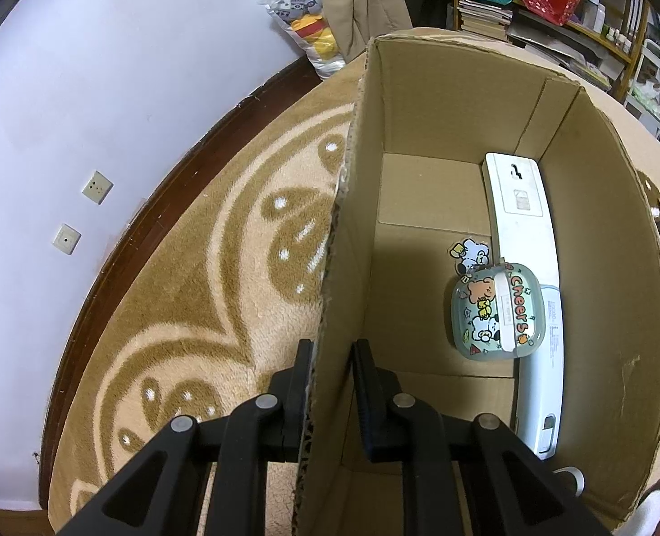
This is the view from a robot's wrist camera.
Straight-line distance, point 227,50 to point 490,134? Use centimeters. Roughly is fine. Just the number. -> 99
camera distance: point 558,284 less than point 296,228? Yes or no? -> yes
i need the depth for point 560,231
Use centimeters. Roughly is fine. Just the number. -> 14
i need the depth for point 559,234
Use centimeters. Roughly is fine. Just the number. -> 14
